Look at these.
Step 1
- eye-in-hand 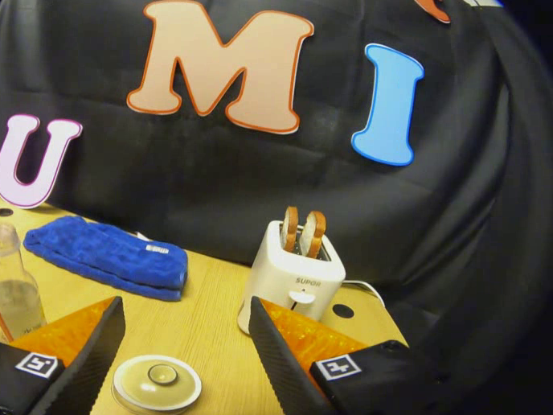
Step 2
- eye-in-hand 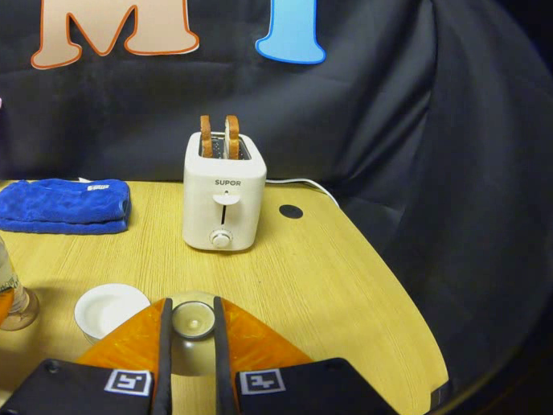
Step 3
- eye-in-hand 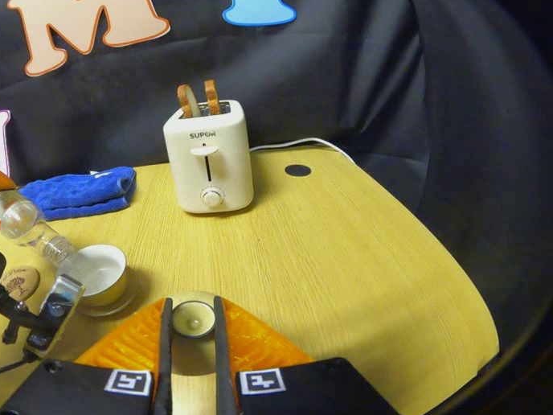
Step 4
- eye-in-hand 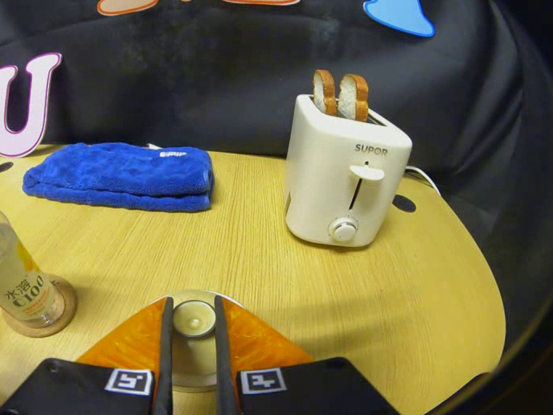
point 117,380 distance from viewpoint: 0.055 metres
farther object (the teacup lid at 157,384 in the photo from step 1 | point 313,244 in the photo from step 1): point 313,244 in the photo from step 1
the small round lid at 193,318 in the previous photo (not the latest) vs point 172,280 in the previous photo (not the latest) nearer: the small round lid at 193,318 in the previous photo (not the latest)
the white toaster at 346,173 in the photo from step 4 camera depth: 0.264 metres
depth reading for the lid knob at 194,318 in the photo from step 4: 0.126 metres
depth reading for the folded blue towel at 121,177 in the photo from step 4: 0.334 metres
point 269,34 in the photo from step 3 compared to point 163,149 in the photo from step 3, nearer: point 269,34 in the photo from step 3
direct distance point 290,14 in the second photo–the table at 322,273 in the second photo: 0.603 metres
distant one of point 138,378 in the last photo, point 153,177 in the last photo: point 153,177 in the last photo
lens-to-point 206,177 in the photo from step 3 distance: 0.366 metres
